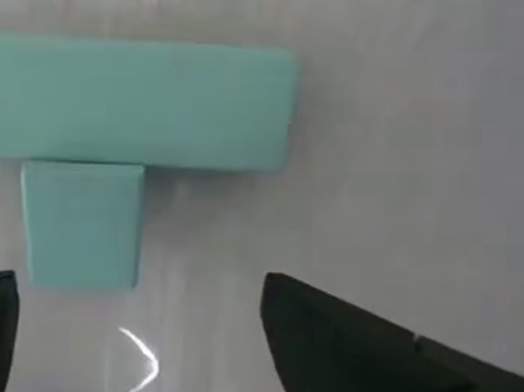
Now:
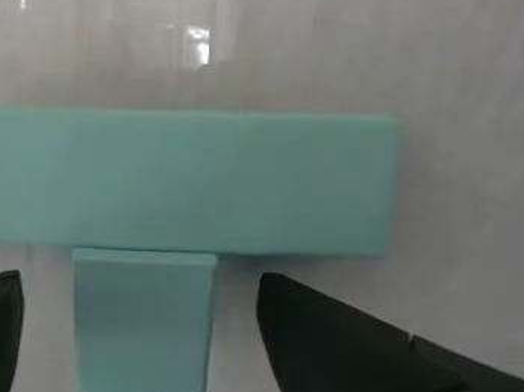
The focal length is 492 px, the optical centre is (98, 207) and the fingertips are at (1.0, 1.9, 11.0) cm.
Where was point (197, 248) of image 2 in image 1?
[129, 161]
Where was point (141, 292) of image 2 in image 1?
[82, 197]
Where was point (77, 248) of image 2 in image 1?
[29, 161]
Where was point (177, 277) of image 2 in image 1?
[113, 185]
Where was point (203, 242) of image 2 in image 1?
[135, 156]
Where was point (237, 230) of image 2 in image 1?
[162, 146]
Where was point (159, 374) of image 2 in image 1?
[99, 265]
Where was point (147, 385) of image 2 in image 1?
[90, 274]
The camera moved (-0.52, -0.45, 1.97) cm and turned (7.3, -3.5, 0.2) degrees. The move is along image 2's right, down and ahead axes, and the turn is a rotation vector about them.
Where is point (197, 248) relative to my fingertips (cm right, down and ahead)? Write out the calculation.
Match in image 1: (129, 161)
Lens distortion: small
Corrected for the turn = (129, 161) rotated by (-7.3, 3.5, -0.2) degrees = (159, 224)
Parallax in x = 159 - 197 = -38 px
Pixels from centre = 159 - 98 = 61 px
Depth = (focal length × move right - pixels from centre × move ahead) / parallax = (492 × (-0.52) - 61 × 1.97) / (-38) = (-255.84 - 120.17) / (-38) = -376.01 / (-38) = 9.9 cm
Right of the camera = (x - centre x) × depth / focal length = (197 - 98) × 9.9 / 492 = 2.0 cm
Down from the camera = (y - centre y) × depth / focal length = (248 - 207) × 9.9 / 492 = 0.8 cm
Offset = (right, down, depth) - fingertips = (2.0, 0.8, 9.9) - (1.0, 1.9, 11.0) = (1.0, -1.1, -1.1) cm
Would the fingertips close on that exact spot? maybe
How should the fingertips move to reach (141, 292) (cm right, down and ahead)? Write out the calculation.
Match in image 1: (82, 197)
Lens distortion: small
Corrected for the turn = (82, 197) rotated by (-7.3, 3.5, -0.2) degrees = (112, 260)
Parallax in y = 260 - 292 = -32 px
Pixels from centre = 260 - 207 = 53 px
Depth = (focal length × move down - pixels from centre × move ahead) / parallax = (492 × (-0.45) - 53 × 1.97) / (-32) = (-221.4 - 104.41) / (-32) = -325.81 / (-32) = 10.2 cm
Right of the camera = (x - centre x) × depth / focal length = (141 - 98) × 10.2 / 492 = 0.9 cm
Down from the camera = (y - centre y) × depth / focal length = (292 - 207) × 10.2 / 492 = 1.8 cm
Offset = (right, down, depth) - fingertips = (0.9, 1.8, 10.2) - (1.0, 1.9, 11.0) = (-0.1, -0.1, -0.8) cm
Would the fingertips close on that exact spot? yes
